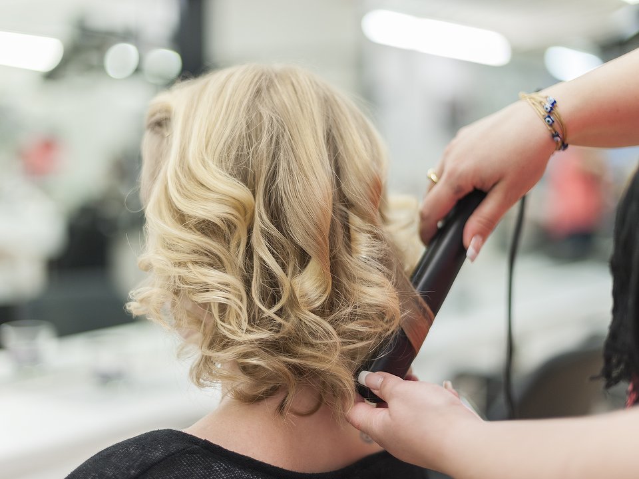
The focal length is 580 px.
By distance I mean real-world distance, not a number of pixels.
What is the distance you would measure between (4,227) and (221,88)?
1148 millimetres

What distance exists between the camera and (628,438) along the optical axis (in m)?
0.36

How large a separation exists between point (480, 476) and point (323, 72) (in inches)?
97.6

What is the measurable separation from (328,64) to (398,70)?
0.37m

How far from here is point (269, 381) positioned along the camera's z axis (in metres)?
0.71

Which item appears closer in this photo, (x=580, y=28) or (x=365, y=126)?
(x=365, y=126)

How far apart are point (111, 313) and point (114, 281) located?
112 millimetres

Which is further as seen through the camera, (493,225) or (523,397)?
(523,397)

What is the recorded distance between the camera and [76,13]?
1.77 meters

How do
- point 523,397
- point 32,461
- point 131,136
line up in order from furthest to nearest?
point 131,136, point 523,397, point 32,461

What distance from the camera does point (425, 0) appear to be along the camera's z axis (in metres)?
2.89

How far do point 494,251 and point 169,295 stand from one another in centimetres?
275

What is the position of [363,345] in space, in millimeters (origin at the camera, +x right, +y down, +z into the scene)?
(53, 130, 712)

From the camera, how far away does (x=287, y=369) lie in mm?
707

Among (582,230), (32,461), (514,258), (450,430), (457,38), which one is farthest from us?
(582,230)

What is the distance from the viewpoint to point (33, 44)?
1.65 meters

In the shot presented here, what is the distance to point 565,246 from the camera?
12.5ft

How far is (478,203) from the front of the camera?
76cm

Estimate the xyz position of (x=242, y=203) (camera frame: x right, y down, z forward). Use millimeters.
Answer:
(-91, -42, 692)

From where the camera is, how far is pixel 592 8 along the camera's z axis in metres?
3.19

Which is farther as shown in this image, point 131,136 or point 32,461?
point 131,136

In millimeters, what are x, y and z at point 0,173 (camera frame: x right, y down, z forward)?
(-872, -181, 1588)

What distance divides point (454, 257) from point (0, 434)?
3.80 ft
